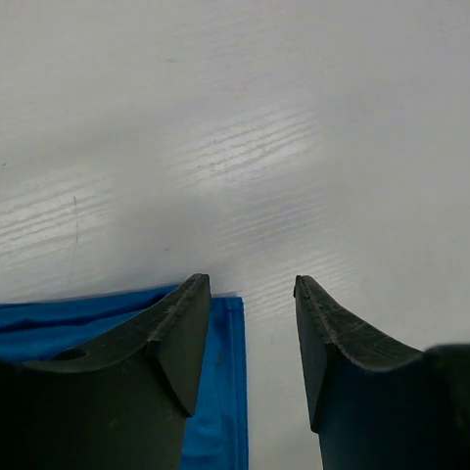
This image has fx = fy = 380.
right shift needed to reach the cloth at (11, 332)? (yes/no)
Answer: No.
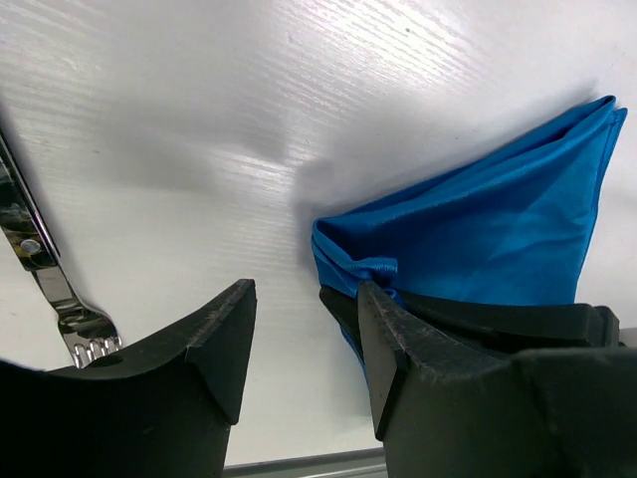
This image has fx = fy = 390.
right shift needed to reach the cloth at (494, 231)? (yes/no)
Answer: Yes.
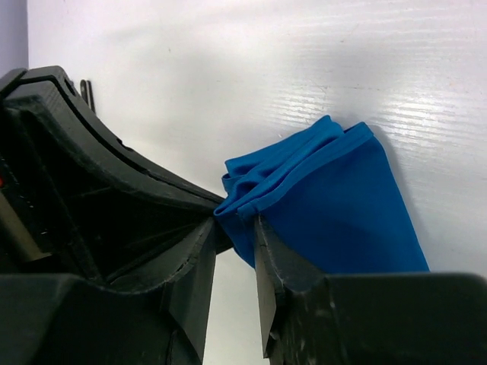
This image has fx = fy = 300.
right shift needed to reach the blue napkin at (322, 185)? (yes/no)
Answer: Yes.
